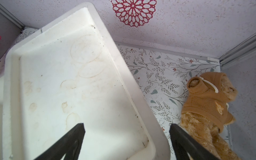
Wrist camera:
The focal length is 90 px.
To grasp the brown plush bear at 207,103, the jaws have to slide right.
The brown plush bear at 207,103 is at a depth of 28 centimetres.
